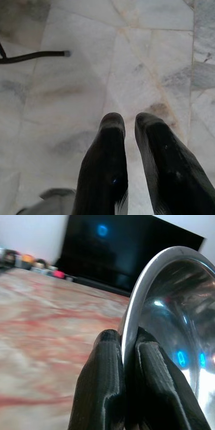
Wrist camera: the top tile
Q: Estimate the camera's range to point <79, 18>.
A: about 853 millimeters
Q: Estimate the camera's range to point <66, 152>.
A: about 689 millimeters
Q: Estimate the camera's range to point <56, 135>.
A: about 710 millimeters
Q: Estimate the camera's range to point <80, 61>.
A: about 794 millimeters
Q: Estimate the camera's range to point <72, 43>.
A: about 829 millimeters
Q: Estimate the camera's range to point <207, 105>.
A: about 677 millimeters
